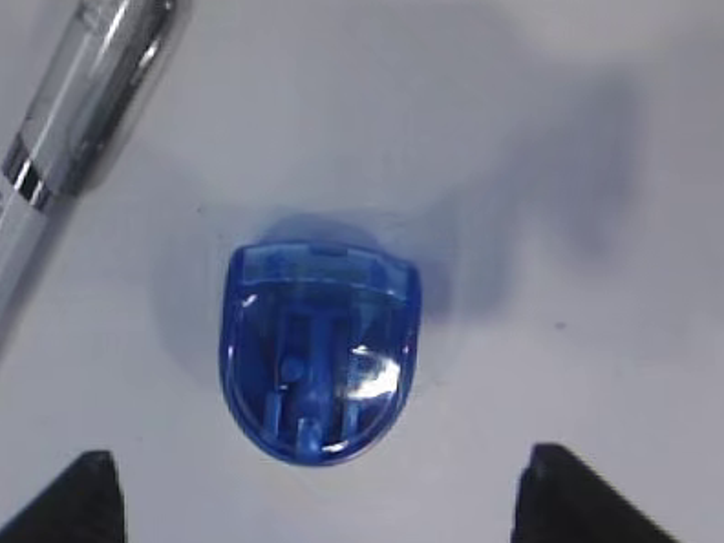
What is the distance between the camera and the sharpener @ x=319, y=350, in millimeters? ~164 millimeters
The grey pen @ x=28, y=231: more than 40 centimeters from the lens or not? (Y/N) N
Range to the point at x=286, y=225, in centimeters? ~17.5 centimeters
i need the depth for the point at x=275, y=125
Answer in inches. ~6.7 inches
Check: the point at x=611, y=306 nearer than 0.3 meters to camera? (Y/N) Y
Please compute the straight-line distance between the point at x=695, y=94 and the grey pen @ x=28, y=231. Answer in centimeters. ~12.8 centimeters
